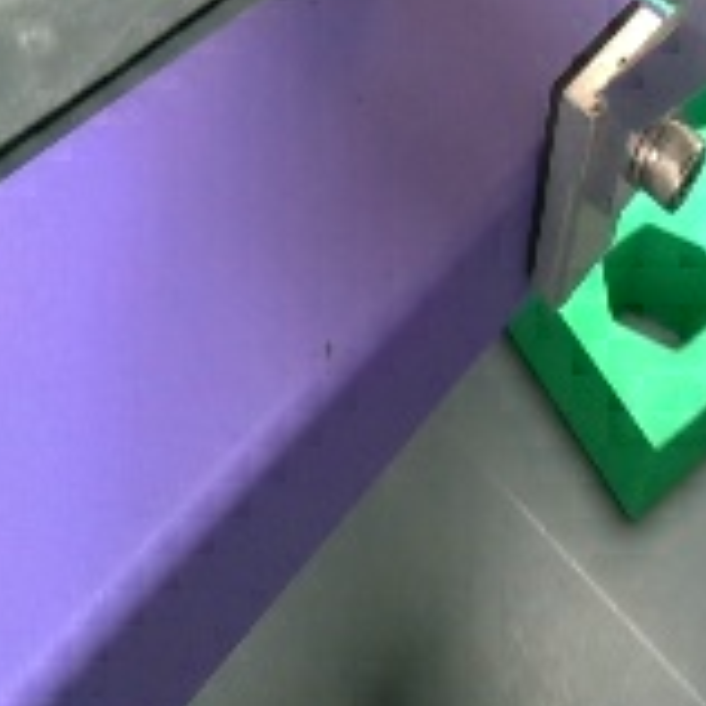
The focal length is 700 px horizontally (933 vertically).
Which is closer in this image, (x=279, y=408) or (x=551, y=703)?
(x=279, y=408)

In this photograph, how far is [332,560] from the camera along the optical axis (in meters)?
0.311

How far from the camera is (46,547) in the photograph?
0.097 meters

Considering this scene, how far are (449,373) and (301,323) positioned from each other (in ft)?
0.128

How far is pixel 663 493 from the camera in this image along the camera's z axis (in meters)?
0.299

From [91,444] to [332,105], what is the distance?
0.201 feet

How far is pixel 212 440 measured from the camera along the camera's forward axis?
102mm

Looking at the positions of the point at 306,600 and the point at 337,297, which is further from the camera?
the point at 306,600

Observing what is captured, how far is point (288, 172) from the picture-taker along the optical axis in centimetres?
12.3

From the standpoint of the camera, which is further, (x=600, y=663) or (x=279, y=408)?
(x=600, y=663)

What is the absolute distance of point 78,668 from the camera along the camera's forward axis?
9.3 cm

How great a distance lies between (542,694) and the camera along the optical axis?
0.275 metres

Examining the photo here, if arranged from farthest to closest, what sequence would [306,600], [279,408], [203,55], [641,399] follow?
[306,600], [641,399], [203,55], [279,408]

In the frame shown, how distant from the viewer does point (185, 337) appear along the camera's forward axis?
0.109 metres

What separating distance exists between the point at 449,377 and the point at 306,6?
0.211 ft

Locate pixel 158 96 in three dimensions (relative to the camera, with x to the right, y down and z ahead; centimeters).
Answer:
(-3.6, -3.6, 13.1)

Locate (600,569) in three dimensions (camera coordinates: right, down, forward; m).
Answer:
(0.105, 0.068, 0.292)

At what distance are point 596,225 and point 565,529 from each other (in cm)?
19.2

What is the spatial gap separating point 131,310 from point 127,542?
0.028 m

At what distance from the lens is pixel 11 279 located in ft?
0.377

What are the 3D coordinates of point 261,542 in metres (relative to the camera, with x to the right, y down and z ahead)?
(-0.014, 0.022, 0.113)

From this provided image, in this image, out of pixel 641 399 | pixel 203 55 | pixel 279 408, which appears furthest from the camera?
pixel 641 399

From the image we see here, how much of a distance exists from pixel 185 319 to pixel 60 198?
31 mm
